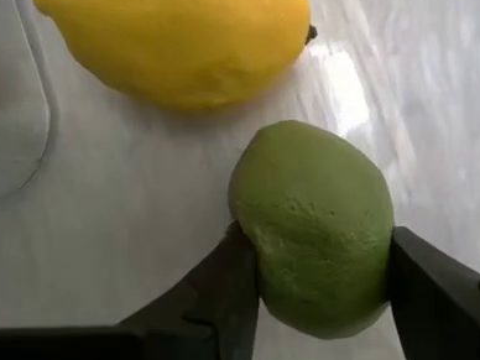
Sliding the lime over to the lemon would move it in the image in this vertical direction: up.
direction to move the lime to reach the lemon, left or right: left
